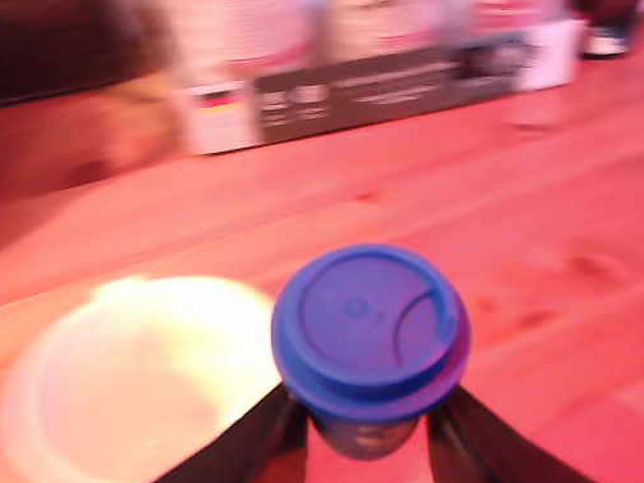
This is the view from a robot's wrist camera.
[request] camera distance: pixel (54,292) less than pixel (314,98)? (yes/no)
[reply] Yes.
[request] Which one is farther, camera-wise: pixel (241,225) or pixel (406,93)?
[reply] Pixel (406,93).
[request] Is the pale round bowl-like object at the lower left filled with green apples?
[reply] No, there are no green apples in it.
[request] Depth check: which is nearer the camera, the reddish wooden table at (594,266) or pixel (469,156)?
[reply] The reddish wooden table at (594,266).
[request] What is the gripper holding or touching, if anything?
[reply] A small container with a blue lid
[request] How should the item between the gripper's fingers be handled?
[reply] It should be gripped gently around its sides and kept upright so that it neither slips nor spills.
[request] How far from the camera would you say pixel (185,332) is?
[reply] 21 cm.
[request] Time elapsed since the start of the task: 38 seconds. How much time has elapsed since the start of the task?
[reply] 38 seconds have elapsed since the start of the task.
